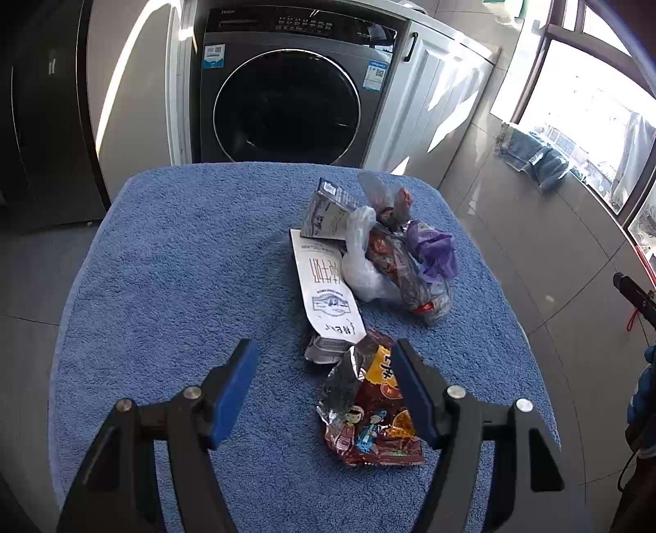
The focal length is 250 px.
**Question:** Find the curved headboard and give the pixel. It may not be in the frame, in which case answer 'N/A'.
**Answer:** N/A

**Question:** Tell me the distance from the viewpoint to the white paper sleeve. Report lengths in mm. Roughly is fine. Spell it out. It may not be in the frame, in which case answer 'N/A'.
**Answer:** two hundred nineteen millimetres

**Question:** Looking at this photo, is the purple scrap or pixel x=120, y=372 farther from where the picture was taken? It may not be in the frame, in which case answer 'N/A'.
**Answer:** the purple scrap

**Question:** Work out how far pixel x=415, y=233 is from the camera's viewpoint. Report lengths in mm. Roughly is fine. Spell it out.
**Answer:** two hundred thirty-one millimetres

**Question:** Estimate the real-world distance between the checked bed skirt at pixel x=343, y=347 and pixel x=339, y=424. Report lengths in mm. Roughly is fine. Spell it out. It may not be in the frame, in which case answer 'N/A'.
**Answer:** N/A

